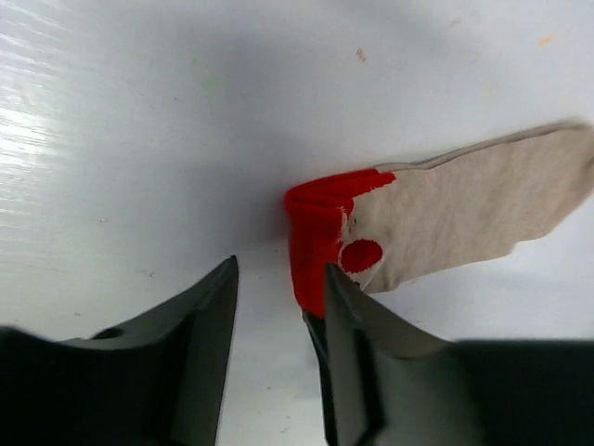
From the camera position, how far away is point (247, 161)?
155 millimetres

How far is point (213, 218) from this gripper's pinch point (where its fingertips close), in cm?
3.9

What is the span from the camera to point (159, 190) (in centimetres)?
14.6

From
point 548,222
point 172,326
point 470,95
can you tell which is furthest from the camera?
point 548,222

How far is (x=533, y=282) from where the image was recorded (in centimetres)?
30.2

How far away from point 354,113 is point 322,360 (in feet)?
0.394

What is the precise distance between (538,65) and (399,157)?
0.295 ft

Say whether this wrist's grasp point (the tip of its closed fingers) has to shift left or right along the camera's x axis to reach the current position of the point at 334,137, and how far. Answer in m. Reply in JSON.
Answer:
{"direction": "right", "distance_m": 0.024}

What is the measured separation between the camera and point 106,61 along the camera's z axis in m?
0.119

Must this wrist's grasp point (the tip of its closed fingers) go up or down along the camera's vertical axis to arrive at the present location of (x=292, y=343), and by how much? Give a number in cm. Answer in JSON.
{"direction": "down", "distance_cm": 5.5}

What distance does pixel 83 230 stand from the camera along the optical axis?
14.3 centimetres

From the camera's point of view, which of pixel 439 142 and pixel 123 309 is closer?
pixel 123 309

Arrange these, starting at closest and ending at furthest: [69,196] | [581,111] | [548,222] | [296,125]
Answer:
1. [69,196]
2. [296,125]
3. [581,111]
4. [548,222]

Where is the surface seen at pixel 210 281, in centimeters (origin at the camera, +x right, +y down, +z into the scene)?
(-2.7, 1.8, 11.5)

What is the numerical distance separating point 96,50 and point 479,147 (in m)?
0.189

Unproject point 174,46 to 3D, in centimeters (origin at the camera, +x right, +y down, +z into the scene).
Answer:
(-4.2, -6.1, 12.4)

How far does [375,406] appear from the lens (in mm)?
57

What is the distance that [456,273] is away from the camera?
0.828ft

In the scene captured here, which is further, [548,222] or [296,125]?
[548,222]

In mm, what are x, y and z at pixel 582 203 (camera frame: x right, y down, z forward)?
(216, -17, 270)

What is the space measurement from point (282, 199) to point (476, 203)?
0.130m

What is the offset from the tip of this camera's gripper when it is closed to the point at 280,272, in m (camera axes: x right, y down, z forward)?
(-0.002, 0.007, 0.043)

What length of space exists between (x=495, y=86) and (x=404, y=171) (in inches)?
2.49

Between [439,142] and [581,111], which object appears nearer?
[439,142]

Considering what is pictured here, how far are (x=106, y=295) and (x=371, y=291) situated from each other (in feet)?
0.479

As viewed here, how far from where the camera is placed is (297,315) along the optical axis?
0.213m

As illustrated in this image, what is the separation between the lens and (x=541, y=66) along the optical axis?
0.190 meters
